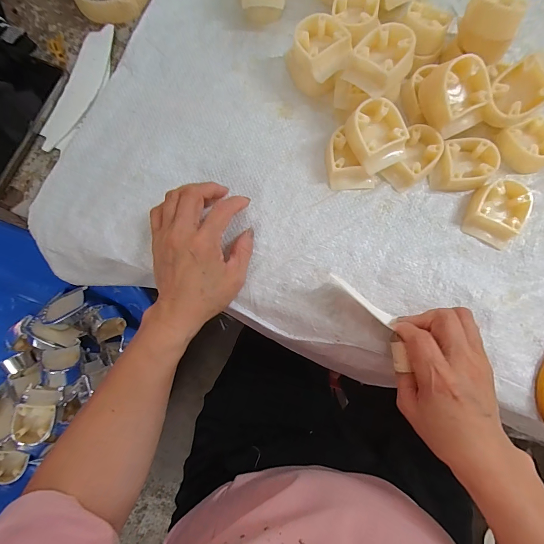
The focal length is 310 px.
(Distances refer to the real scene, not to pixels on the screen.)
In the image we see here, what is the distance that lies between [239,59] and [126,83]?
0.127 metres

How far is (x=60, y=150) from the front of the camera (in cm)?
31.8

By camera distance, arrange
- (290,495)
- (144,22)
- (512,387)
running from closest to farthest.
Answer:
(290,495), (512,387), (144,22)

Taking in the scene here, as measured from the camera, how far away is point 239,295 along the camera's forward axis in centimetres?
29.2

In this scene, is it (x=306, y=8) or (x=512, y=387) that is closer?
(x=512, y=387)

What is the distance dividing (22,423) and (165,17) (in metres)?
0.515

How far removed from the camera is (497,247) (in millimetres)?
304

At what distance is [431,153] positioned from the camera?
0.299 meters

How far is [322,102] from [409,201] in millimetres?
141

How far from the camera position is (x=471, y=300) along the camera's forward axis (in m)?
0.289

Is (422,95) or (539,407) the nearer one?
(539,407)

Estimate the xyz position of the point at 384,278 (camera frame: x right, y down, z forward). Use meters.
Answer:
(0.109, 0.006, 0.296)

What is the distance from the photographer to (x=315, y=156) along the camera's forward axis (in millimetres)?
320

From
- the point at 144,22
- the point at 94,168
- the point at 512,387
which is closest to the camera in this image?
the point at 512,387

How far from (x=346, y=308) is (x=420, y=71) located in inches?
10.04

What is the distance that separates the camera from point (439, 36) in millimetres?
308

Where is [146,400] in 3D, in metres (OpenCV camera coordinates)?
(-0.103, 0.106, 0.251)

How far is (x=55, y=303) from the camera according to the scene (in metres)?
0.460

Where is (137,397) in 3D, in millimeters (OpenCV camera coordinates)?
(-109, 102, 248)

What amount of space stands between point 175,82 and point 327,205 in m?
0.216

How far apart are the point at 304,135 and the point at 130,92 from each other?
0.192 m

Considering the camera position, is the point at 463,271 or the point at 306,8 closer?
the point at 463,271

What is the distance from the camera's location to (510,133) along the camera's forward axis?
311mm
